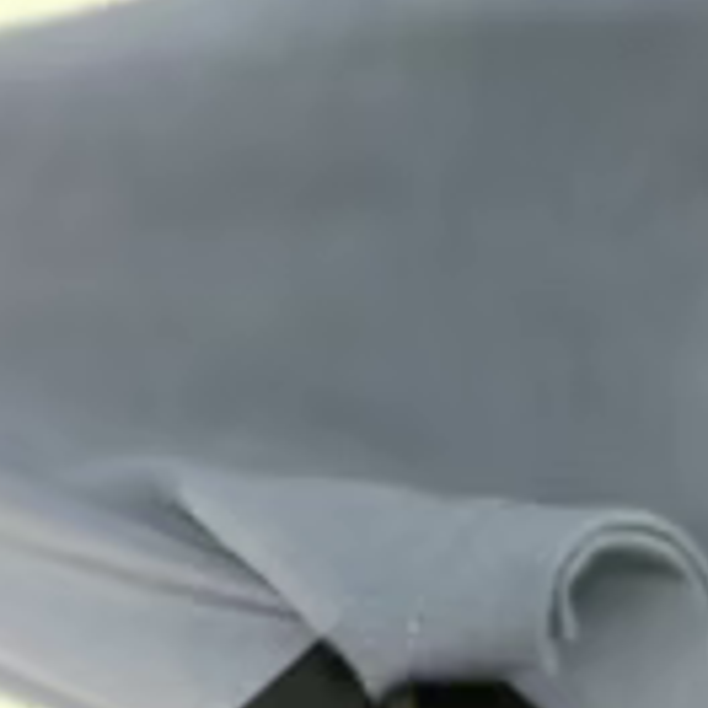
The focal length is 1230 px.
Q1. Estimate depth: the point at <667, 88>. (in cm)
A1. 21.1 cm

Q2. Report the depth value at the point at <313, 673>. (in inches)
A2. 6.4 in

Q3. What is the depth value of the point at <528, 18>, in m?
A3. 0.219 m

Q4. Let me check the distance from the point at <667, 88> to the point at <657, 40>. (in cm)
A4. 0.8 cm

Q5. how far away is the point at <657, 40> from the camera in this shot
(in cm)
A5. 20.9 cm

